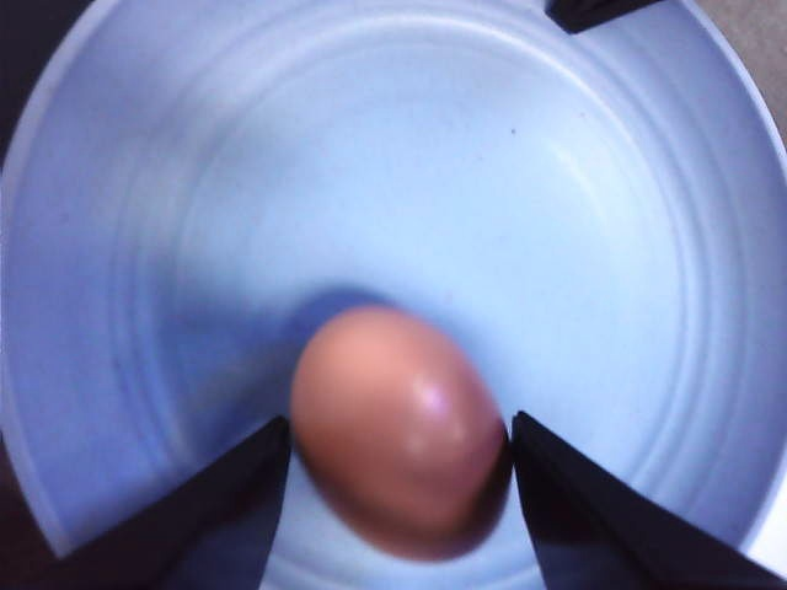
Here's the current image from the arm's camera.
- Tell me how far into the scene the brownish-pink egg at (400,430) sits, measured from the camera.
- 10.9 centimeters
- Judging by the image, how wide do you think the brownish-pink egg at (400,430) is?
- 4.1 centimeters
